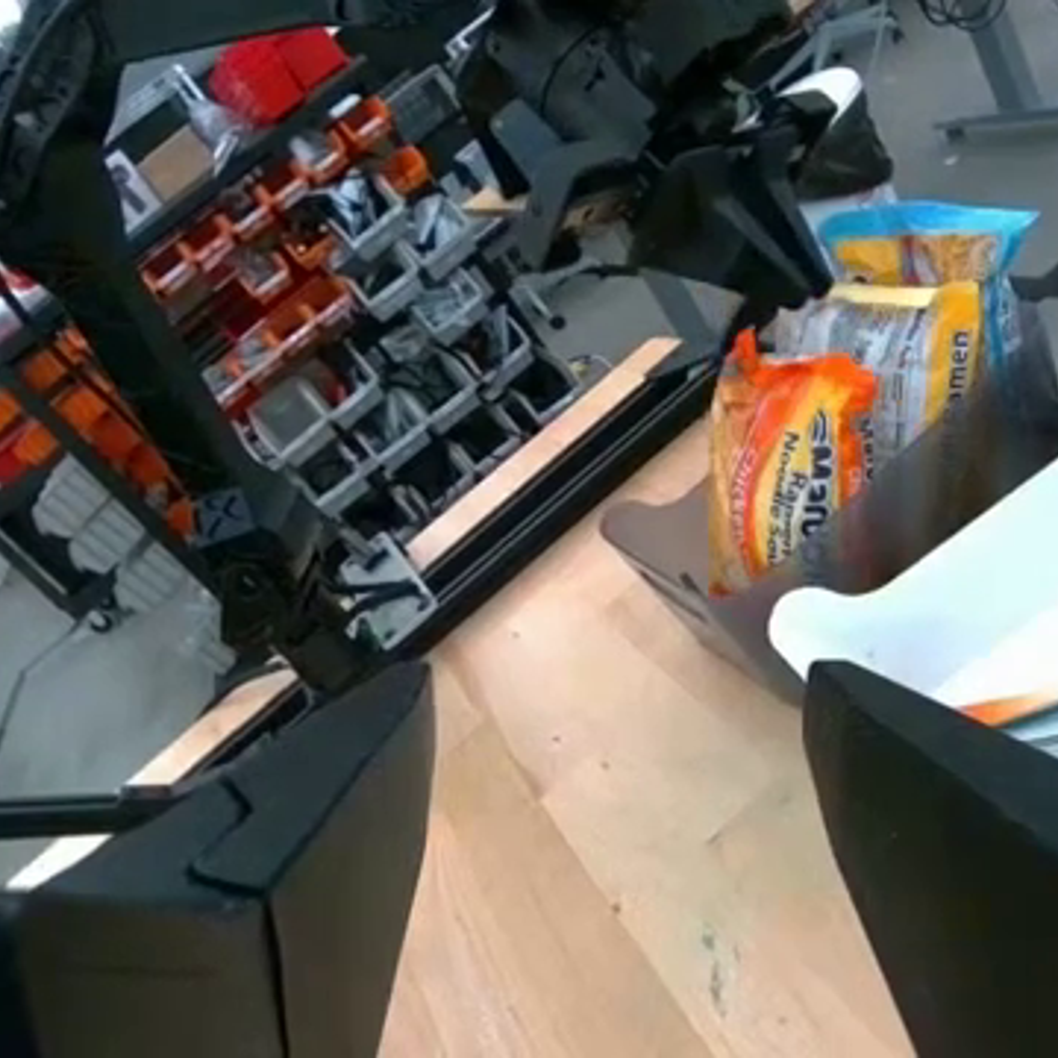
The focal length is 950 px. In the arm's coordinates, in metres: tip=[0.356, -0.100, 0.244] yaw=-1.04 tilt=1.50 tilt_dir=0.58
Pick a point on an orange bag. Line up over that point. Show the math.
Orange bag: at (792, 407)
Going straight down, the gripper lands: below the image
Offset right in the image ≈ 0.049 m
Offset up in the image ≈ 0.310 m
Image right, in the arm's axes = (cos(yaw), sin(yaw)) = (cos(-1.04), sin(-1.04)) = (0.506, -0.862)
Image up, in the arm's axes = (-sin(yaw), cos(yaw)) = (0.862, 0.506)
Move = offset right × image right + offset up × image up = 0.049 × (0.506, -0.862) + 0.310 × (0.862, 0.506) = (0.292, 0.115) m
New position = tip + move = (0.356, -0.100) + (0.292, 0.115) = (0.648, 0.015) m
Length of the move = √(0.292² + 0.115²) = 0.314 m
Already lined up (within 0.02 m)? 0.314 ≥ 0.02, so no
